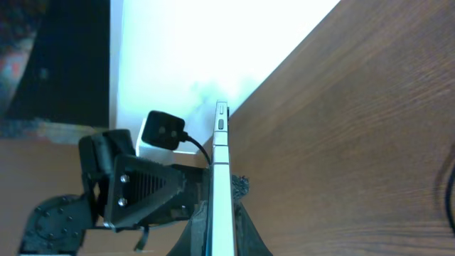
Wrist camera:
The width across the black plug works out to 5.6 cm.
From the viewpoint of this photo, the black plug is 28.8 cm away.
